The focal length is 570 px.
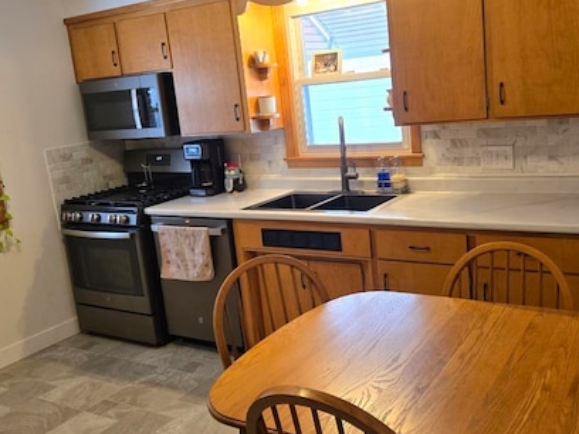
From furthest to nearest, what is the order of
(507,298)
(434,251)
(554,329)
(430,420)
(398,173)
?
1. (398,173)
2. (434,251)
3. (507,298)
4. (554,329)
5. (430,420)

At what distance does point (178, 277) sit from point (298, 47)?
156 cm

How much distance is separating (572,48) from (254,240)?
182cm

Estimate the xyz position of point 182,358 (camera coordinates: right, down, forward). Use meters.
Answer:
(-0.62, 0.83, 3.47)

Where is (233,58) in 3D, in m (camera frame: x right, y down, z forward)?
(-0.32, -0.91, 3.26)

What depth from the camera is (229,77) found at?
130 inches

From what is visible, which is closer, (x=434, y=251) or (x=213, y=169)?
(x=434, y=251)

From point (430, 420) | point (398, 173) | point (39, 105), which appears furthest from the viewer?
point (39, 105)

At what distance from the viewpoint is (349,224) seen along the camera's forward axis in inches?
109

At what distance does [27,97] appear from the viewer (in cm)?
377

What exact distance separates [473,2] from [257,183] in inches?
72.1

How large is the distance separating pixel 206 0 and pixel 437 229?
187 cm

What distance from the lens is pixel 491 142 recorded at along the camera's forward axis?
2.89 m

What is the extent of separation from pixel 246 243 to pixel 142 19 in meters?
1.56

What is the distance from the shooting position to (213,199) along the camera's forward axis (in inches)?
141

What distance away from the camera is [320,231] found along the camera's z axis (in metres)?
2.89

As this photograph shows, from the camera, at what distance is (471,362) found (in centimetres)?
142

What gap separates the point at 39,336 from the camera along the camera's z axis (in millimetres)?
3890

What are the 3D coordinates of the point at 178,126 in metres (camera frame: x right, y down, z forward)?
(-0.70, -0.58, 3.68)

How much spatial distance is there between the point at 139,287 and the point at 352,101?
172 centimetres

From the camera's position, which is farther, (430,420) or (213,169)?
(213,169)

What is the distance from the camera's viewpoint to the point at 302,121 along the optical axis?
3575mm

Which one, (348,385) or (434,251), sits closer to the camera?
(348,385)
